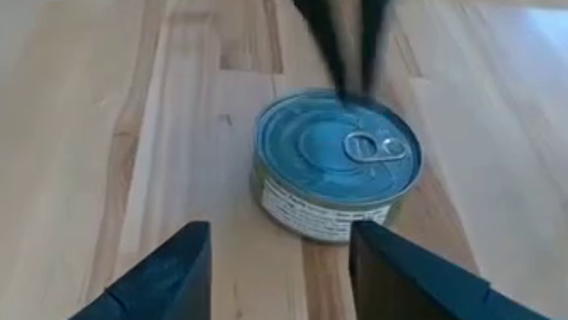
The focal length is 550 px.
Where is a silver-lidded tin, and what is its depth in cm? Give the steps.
Position in the image: (337, 165)
Edge pixels: (254, 146), (408, 190)
Apparent size = √((408 − 254)² + (190 − 146)²) = 160 px
Physical size ≈ 7.4 cm
Distance from the camera = focal length × physical size / apparent size = 550 × 7.4 / 160 = 25.4 cm
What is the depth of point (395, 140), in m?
0.275
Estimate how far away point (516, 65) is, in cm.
40.8
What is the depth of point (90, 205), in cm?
27.6
